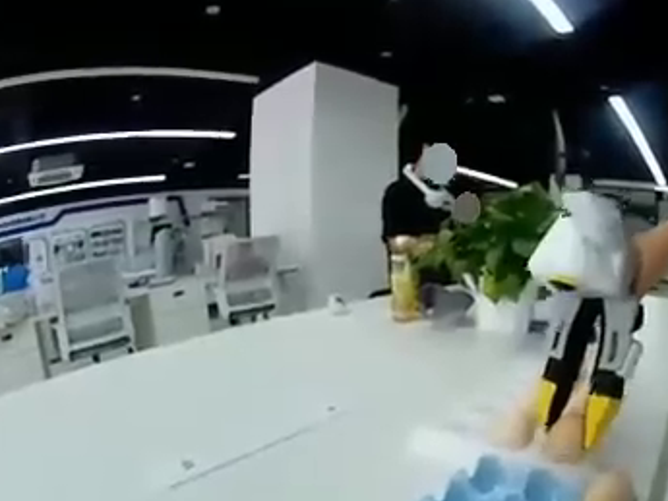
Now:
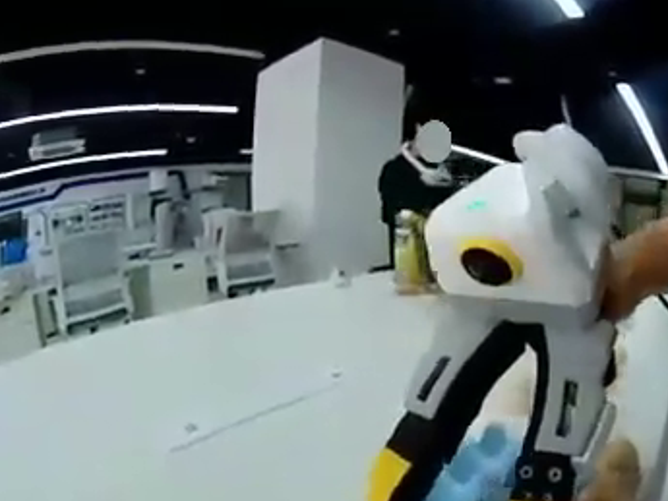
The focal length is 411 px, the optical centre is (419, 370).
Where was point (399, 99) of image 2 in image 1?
[394, 121]
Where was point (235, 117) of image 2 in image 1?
[231, 142]
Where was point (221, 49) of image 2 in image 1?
[216, 74]
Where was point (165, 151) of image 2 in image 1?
[163, 177]
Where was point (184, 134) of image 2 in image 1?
[182, 159]
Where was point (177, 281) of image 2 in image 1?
[178, 308]
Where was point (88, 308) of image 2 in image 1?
[90, 335]
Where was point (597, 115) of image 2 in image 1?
[590, 129]
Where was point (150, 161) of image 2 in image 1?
[148, 187]
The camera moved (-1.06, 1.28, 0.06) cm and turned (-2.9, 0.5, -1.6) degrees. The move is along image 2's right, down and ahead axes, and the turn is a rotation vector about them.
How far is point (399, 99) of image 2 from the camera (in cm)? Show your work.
Match in image 1: (394, 121)
Lens distortion: too large to triangulate
Estimated depth ~ 310.8 cm
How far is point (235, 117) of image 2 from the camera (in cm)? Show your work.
Match in image 1: (231, 142)
Lens distortion: too large to triangulate
Estimated depth ~ 399.3 cm
